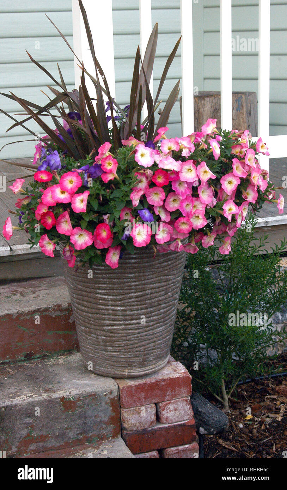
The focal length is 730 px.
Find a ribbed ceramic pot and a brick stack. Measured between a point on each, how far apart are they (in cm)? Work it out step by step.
Ribbed ceramic pot: pixel (127, 311), depth ~ 190.2 cm
Brick stack: pixel (158, 414), depth ~ 203.2 cm
Difference in the image plane ~ 31.2 cm
Depth difference = 203.2 - 190.2 = 13.0 cm
Total distance = sqrt(difference in the image plane**2 + depth difference**2) = sqrt(31.2**2 + 13.0**2) = 33.8 cm
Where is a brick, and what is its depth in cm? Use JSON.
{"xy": [160, 437], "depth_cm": 202.5}
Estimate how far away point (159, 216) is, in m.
1.82
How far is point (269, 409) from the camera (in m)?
2.36
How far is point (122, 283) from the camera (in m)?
1.88
